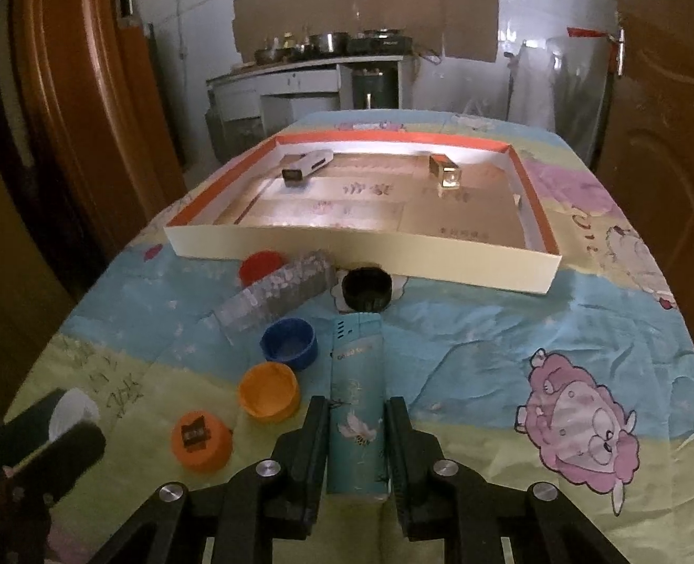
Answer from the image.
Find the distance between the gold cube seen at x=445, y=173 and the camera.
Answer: The camera is 11.5 inches from the gold cube seen at x=445, y=173.
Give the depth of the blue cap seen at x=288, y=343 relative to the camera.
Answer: That's 6.9 inches.
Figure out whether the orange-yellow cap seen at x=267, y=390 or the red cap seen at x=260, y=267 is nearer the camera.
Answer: Closer: the orange-yellow cap
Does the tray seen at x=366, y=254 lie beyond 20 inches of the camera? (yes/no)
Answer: no
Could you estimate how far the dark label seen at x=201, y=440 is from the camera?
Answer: I'd say 5.0 inches.
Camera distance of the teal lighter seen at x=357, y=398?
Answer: Roughly 4.6 inches.
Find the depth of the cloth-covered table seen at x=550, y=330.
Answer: Close to 6.5 inches.
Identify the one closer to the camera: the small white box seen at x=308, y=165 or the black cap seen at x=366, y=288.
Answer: The closer one is the black cap.
